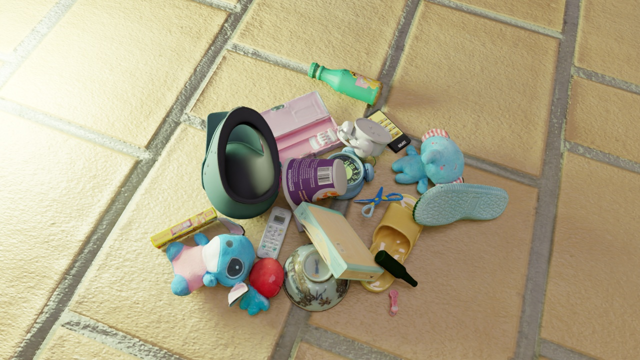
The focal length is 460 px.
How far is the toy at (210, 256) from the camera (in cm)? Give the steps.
Edges: (166, 255), (255, 255)
True span across the view ≈ 19.6 cm
Apparent span = 255 − 166 = 89 px
Distance from the camera = focal length × true span / apparent span = 460 × 19.6 / 89 = 101.3 cm
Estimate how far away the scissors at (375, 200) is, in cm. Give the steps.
Edges: (361, 214), (400, 193)
True span across the view ≈ 10.8 cm
Apparent span = √((400 − 361)² + (214 − 193)²) = 44 px
Distance from the camera = focal length × true span / apparent span = 460 × 10.8 / 44 = 112.9 cm
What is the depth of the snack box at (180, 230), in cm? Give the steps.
Edges: (152, 244), (216, 212)
True span across the view ≈ 16.5 cm
Apparent span = √((216 − 152)² + (244 − 212)²) = 72 px
Distance from the camera = focal length × true span / apparent span = 460 × 16.5 / 72 = 105.4 cm
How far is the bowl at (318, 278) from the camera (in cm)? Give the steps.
Edges: (288, 257), (336, 304)
True span across the view ≈ 15.1 cm
Apparent span = √((336 − 288)² + (304 − 257)²) = 67 px
Distance from the camera = focal length × true span / apparent span = 460 × 15.1 / 67 = 103.7 cm
